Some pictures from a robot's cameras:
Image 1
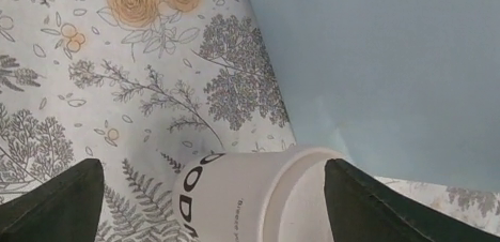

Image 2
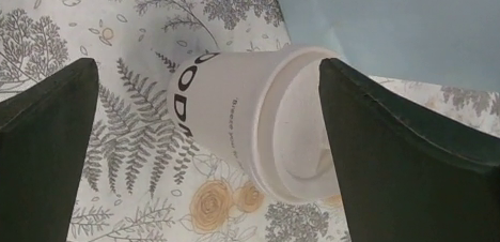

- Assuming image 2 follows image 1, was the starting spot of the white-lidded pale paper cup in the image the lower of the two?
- yes
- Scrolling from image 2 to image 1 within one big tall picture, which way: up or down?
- up
